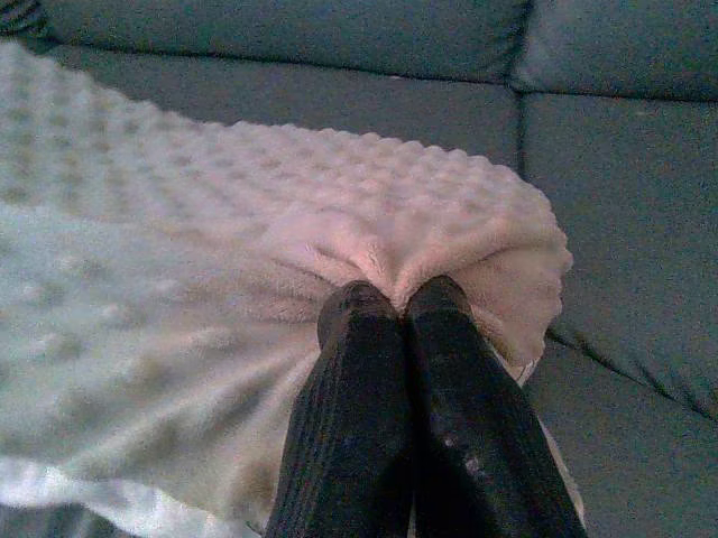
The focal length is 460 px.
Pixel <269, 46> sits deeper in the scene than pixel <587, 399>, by 19.9 centimetres.
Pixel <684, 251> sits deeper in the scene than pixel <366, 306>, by 22.3 centimetres.
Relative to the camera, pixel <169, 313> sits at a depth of 10.9 centimetres.
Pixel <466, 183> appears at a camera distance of 17.1 centimetres.
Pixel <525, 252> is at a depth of 13.6 centimetres.
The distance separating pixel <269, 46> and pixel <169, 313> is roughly 41.3 centimetres.
